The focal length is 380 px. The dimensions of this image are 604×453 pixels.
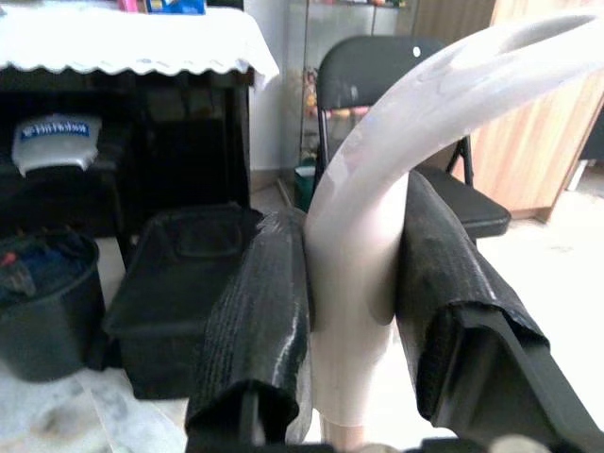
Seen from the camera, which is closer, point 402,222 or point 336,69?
point 402,222

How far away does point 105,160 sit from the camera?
92.9 centimetres

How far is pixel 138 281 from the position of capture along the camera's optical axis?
906 millimetres

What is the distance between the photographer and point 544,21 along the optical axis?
69mm

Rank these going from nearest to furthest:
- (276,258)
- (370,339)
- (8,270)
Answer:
(276,258) < (370,339) < (8,270)

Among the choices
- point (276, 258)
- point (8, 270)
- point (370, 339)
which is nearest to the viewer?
point (276, 258)

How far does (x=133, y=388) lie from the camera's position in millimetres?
884

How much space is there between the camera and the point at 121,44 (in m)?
0.86

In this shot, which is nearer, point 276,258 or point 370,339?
point 276,258

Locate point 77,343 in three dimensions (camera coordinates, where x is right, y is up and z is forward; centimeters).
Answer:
(-54.4, -30.4, 90.7)

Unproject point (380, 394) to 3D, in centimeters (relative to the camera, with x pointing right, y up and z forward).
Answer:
(2.1, -4.8, 10.2)

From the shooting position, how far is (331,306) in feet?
0.25

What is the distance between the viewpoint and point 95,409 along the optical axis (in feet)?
2.87

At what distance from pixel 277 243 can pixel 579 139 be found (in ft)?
6.02

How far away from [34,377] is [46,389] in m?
0.04

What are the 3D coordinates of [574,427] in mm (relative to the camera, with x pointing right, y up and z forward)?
(42, -33, 59)

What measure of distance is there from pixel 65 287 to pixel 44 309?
0.193ft

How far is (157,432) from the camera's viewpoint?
83.8cm

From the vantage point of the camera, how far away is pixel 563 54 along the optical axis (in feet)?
0.22

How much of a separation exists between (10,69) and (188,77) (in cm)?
37.9

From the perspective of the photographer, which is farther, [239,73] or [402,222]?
[239,73]

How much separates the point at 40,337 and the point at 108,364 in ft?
0.61

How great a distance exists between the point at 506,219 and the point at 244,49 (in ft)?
2.52
